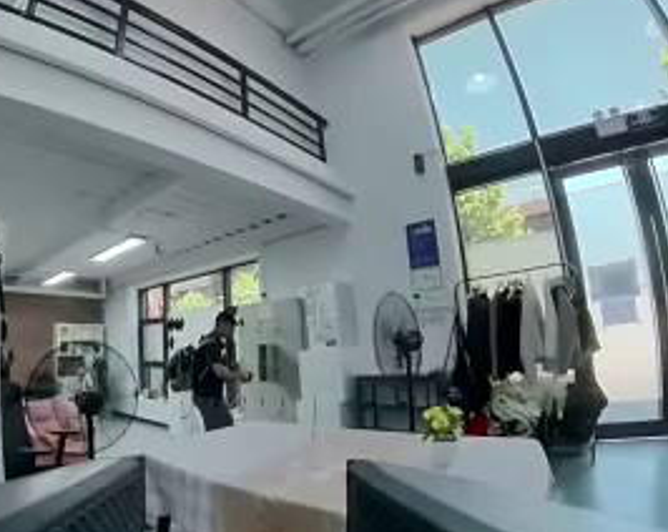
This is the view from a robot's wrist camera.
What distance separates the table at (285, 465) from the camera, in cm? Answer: Depth: 98.7 cm.
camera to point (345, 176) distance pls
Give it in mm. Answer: The depth is 4217 mm.
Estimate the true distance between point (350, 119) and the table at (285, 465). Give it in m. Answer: It comes to 4.002 m.
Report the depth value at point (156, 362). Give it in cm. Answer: 576.7 cm, roughly.
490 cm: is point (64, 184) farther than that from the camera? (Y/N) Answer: N
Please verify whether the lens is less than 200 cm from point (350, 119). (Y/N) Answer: N
